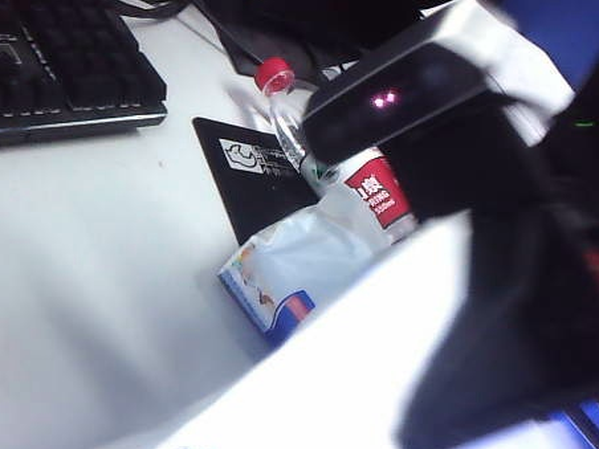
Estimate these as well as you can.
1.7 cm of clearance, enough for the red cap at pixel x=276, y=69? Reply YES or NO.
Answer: NO
